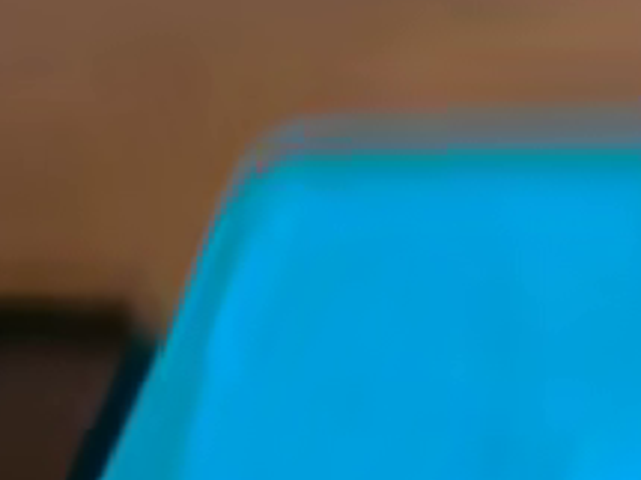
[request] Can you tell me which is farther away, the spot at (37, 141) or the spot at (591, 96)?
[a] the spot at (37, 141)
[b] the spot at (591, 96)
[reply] a
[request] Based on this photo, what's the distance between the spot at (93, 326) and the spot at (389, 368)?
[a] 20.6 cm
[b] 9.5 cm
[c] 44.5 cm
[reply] a
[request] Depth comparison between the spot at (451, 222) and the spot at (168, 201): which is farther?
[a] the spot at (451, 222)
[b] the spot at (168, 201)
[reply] b
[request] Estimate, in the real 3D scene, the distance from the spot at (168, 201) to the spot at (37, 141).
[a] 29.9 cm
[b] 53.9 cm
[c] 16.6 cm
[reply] c
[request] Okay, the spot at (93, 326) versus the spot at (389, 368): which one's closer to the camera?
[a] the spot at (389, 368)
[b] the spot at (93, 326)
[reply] a
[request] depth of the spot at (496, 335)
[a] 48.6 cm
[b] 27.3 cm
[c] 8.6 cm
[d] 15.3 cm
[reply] a
